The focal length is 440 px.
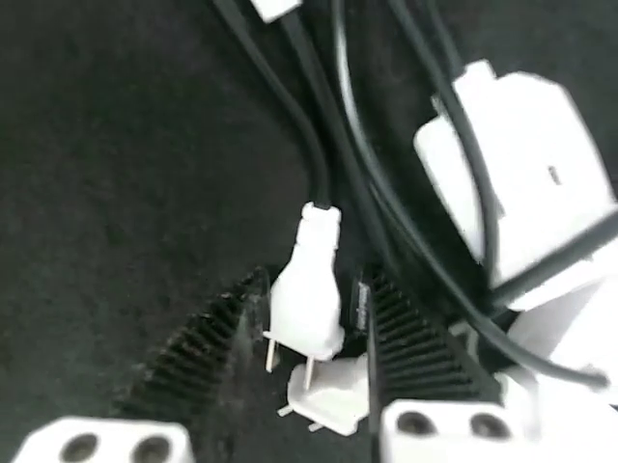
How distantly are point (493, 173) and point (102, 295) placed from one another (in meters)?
0.114

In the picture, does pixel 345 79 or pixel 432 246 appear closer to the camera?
pixel 345 79

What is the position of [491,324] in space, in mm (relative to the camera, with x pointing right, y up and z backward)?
(49, -26, -116)

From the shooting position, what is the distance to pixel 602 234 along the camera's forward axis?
0.323 feet

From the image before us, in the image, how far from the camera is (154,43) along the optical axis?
103mm

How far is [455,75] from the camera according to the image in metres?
0.098

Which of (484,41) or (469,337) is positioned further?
(469,337)

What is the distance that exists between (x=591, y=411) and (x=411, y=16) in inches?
4.50

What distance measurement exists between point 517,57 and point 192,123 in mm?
80

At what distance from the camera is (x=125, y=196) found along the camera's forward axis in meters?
0.120

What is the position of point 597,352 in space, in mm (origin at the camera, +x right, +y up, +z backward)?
(79, -34, -118)

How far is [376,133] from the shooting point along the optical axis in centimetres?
11.1

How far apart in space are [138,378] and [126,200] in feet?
0.171

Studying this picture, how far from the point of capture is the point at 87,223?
123 mm

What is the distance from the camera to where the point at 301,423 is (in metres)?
0.157

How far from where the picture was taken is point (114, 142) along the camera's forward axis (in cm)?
11.3

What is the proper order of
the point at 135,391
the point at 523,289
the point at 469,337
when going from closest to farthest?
1. the point at 135,391
2. the point at 523,289
3. the point at 469,337

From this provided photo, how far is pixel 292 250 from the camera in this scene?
0.126 meters

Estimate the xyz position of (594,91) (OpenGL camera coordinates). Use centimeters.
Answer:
(7.0, 3.2, -10.6)

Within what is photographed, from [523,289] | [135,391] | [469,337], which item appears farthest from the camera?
[469,337]

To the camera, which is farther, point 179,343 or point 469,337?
point 469,337

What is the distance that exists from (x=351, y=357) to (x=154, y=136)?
8.9 centimetres

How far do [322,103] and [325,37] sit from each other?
0.015 metres
